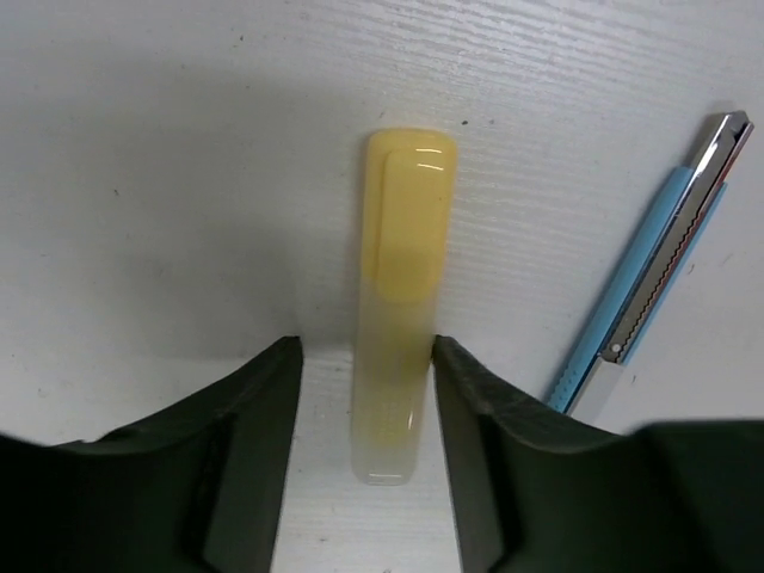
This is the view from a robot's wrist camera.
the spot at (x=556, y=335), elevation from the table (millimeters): 0
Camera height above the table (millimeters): 133
